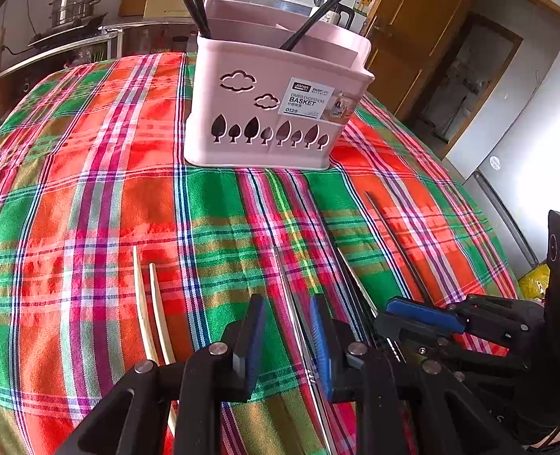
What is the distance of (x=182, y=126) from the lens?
0.231 metres

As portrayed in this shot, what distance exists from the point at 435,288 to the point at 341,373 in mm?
180

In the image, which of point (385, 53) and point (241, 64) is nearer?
point (241, 64)

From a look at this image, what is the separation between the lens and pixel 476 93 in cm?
240.8

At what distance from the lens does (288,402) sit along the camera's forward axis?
112 millimetres

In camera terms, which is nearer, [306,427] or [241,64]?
[306,427]

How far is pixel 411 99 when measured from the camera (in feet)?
4.968

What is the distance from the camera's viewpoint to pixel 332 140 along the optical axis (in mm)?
224

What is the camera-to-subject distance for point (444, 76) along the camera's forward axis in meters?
2.311

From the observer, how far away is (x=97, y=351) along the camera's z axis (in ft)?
0.312

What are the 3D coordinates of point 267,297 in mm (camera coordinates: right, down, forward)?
(-8, 43, 149)

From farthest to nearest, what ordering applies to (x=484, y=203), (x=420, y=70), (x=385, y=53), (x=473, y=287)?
(x=420, y=70), (x=385, y=53), (x=484, y=203), (x=473, y=287)

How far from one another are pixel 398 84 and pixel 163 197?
1.743 meters

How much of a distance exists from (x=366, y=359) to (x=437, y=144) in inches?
144.80

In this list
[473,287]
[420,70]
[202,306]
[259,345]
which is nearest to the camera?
[259,345]

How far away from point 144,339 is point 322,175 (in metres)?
0.205

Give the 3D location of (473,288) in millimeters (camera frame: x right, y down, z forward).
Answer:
(218, 67, 211)

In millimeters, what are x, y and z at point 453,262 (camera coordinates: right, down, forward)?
(193, 38, 225)

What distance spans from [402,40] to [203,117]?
60.76 inches

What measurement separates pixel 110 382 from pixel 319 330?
0.113 meters

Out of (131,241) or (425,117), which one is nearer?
(131,241)

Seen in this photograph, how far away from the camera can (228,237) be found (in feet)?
0.545

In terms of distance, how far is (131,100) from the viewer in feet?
0.788
